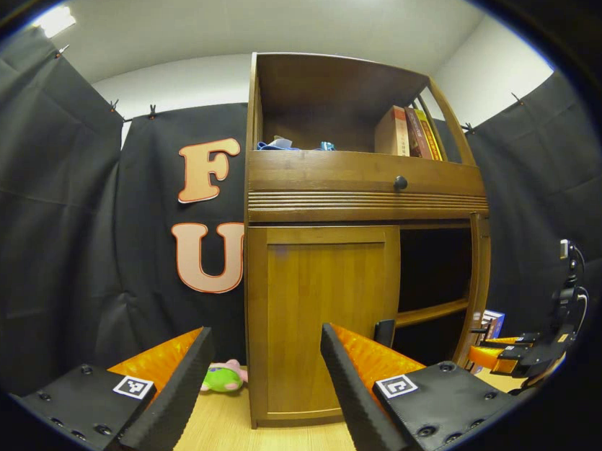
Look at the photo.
Could you estimate how far the surface at (387,148) is from the camera? -> Depth: 706 mm.
From the camera's point of view, is the surface at (316,266) more than 200 mm away? Write 1 for yes and 0 for no. -> 1
What's the range from the camera to the surface at (309,216)? -> The depth is 396 mm.
Distance of the surface at (339,353) from the lens? -> Around 112 mm.
